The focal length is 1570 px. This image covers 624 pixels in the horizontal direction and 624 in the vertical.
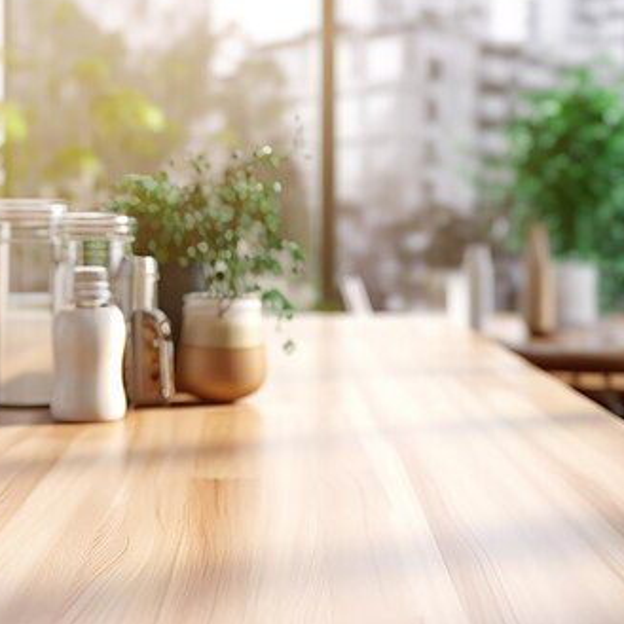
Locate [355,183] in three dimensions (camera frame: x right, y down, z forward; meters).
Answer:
(0.17, -0.50, 6.04)

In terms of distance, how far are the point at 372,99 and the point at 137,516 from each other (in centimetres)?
502

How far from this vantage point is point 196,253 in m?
1.84

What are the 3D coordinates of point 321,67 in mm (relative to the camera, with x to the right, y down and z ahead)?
(36, -934, 5990)

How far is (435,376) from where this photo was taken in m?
2.13

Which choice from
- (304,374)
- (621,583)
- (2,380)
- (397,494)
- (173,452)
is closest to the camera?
(621,583)

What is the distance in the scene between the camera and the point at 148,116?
561 cm

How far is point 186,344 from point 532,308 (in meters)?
2.28

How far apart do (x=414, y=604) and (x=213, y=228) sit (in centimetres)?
103

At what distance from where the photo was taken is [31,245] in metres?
1.70

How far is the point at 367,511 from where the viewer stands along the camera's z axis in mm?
1159

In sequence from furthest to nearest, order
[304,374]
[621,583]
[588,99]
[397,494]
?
1. [588,99]
2. [304,374]
3. [397,494]
4. [621,583]

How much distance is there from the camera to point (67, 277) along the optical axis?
5.46 feet

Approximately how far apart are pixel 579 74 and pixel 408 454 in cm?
452

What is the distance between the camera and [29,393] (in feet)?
5.63

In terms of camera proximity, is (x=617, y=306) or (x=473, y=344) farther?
(x=617, y=306)

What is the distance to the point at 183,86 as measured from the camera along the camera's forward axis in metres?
5.94

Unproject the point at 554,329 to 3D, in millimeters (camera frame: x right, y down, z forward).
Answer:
(617, 43, 4019)

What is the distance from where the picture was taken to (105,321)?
160cm

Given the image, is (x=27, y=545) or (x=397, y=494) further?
(x=397, y=494)

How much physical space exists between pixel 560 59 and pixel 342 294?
123 centimetres

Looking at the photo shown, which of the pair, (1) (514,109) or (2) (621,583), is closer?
(2) (621,583)

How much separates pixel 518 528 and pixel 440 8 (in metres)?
5.10
